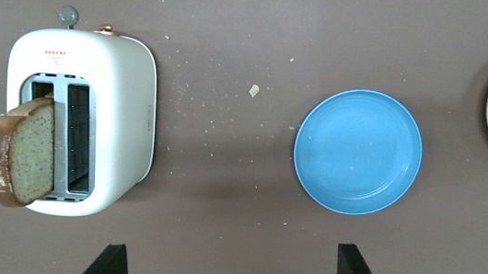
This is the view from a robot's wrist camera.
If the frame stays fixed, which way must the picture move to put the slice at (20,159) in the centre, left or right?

Right.

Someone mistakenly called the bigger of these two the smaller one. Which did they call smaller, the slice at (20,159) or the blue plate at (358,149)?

The blue plate.

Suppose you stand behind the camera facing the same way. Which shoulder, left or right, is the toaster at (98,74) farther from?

Right.

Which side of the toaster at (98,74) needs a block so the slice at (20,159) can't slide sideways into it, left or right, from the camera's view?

Left.

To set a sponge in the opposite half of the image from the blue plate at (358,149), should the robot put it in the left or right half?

Left.

